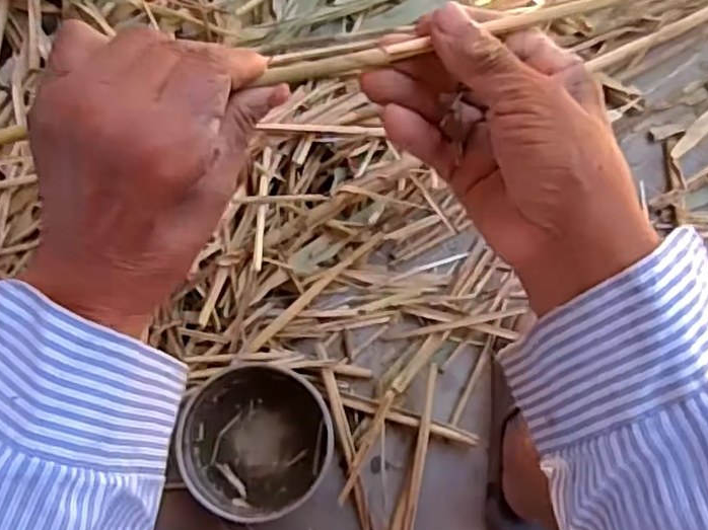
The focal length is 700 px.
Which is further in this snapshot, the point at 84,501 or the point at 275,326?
the point at 275,326

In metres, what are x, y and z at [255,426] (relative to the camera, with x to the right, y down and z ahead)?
(-0.112, 0.182, 0.782)

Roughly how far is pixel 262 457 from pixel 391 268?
0.268 metres

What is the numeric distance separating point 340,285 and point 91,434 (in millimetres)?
557

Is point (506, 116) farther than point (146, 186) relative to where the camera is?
Yes

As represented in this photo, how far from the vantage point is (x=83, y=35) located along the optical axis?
0.288 m

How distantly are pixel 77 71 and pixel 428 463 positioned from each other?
0.627 m

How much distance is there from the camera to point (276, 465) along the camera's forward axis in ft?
2.509

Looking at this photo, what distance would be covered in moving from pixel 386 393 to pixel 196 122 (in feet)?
1.835

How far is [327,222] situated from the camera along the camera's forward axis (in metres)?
0.788

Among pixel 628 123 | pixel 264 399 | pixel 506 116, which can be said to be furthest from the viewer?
pixel 628 123

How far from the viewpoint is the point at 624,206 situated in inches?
10.89

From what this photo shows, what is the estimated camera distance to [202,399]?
29.52 inches

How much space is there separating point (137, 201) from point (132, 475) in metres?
0.133

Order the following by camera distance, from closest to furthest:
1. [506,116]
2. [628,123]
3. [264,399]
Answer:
[506,116], [264,399], [628,123]

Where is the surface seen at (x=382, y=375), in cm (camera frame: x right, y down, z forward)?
(3.3, 12.7, 79.4)

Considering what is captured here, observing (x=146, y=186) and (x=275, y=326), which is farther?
(x=275, y=326)

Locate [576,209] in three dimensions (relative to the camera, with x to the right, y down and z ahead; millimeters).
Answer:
(89, -22, 280)

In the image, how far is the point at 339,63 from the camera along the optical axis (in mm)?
316

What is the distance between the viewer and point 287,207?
0.800m

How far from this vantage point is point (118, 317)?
292 mm

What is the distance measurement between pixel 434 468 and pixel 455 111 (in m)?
0.553

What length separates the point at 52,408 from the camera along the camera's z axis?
276 millimetres
